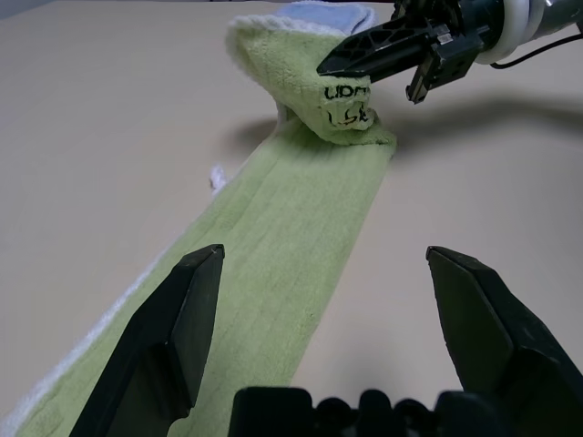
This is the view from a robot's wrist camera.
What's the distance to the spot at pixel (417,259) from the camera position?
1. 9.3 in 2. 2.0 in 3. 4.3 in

1

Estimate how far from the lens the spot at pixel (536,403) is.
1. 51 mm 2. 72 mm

2

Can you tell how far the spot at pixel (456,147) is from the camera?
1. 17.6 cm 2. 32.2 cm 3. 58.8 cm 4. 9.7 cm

2

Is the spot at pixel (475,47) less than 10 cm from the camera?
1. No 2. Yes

1

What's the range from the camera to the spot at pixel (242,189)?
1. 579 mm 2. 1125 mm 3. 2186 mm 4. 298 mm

4

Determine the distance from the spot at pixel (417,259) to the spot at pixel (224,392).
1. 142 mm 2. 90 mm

1

